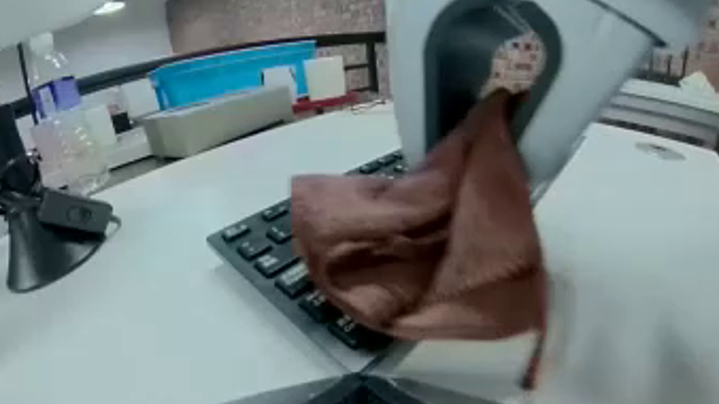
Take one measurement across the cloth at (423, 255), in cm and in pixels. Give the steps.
Actual size ≈ 7.7 cm
Edge pixels: (312, 277), (537, 233)
Apparent size = sqrt((537 - 312)^2 + (277 - 233)^2) = 229 px
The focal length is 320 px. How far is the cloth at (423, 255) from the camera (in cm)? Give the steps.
Depth = focal length * actual size / apparent size = 320 * 7.7 / 229 = 10.8 cm
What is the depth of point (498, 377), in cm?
11.2
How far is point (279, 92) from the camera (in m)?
0.565
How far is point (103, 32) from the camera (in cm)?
380.7
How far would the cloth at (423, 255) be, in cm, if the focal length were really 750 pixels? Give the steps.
Depth = focal length * actual size / apparent size = 750 * 7.7 / 229 = 25.2 cm
